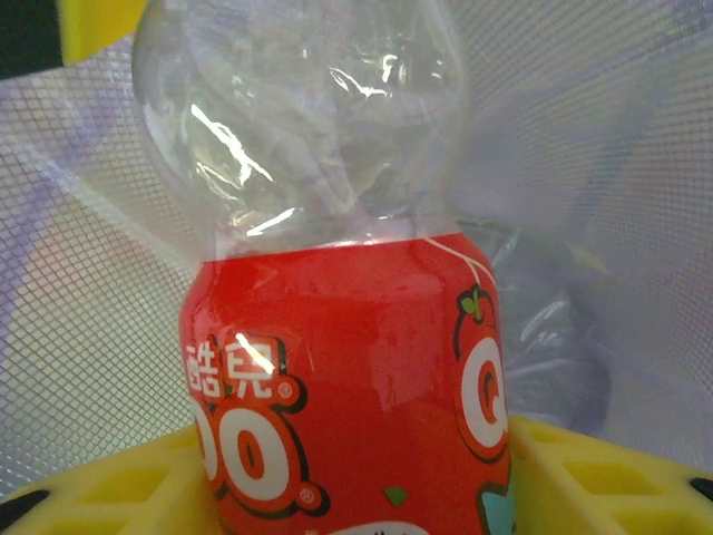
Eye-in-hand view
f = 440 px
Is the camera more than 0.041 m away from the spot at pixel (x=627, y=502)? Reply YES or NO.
YES
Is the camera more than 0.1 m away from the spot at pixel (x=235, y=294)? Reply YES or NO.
NO
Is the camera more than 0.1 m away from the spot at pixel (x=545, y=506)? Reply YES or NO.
NO
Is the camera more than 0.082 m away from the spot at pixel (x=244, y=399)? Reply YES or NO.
NO
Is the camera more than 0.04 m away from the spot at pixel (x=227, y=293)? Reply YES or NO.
YES
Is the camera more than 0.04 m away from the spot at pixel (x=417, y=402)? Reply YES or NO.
YES
